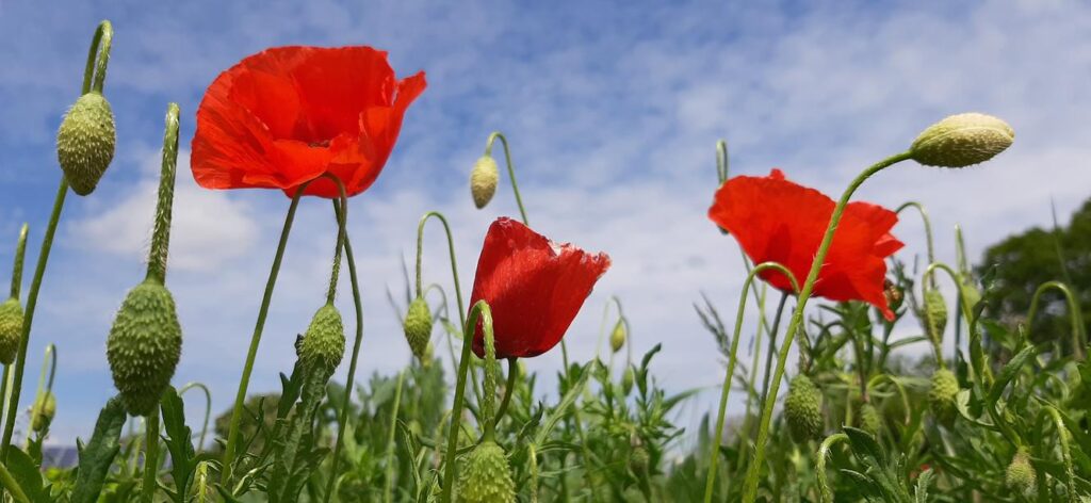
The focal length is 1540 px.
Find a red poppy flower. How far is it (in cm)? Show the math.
Position in the image: (302, 120)
Edge pixels: (194, 144), (423, 90)
Size in pixels = sqrt((423 - 194)^2 + (144 - 90)^2) = 235 px
Physical size: about 6.5 cm
Depth = focal length * physical size / size in pixels = 1540 * 6.5 / 235 = 42.6 cm
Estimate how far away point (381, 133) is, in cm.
41.5
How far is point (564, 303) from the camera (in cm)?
38.4
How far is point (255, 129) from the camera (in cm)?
41.8
